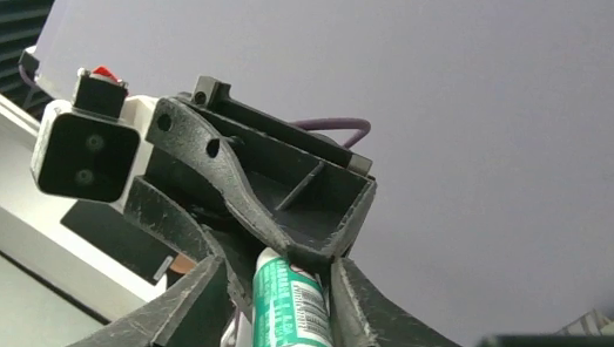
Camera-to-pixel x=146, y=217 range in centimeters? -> 23 centimeters
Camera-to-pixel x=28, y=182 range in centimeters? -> 329 centimeters
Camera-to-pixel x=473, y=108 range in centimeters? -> 64 centimeters
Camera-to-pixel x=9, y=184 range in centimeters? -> 320 centimeters
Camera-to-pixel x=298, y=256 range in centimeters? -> 14 centimeters
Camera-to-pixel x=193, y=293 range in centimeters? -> 11 centimeters
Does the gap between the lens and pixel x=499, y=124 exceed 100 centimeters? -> No
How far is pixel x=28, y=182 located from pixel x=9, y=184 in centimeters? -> 11 centimeters
